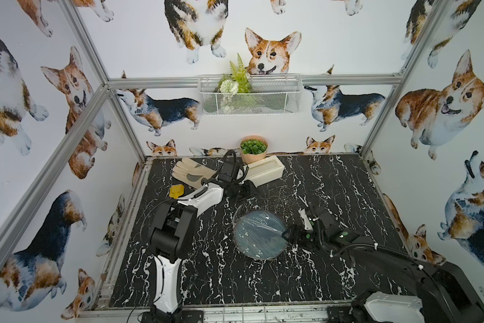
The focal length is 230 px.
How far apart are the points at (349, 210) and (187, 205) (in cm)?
75.7
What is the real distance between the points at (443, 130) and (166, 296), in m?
1.021
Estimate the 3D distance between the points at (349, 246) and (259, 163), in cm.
60.0
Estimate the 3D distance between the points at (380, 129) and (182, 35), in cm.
96.1
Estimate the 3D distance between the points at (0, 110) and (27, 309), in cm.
48.6
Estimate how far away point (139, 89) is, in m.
0.982
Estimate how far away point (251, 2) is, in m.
0.764
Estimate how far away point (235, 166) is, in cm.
82.1
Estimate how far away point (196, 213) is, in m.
0.554
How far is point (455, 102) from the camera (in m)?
0.755
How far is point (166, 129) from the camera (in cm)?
113.2
